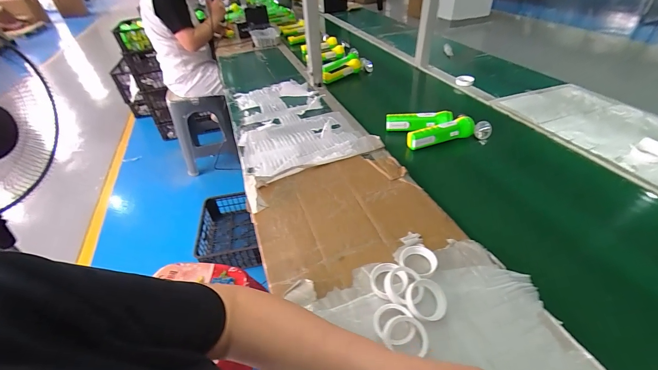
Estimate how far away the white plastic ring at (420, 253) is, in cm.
47.3
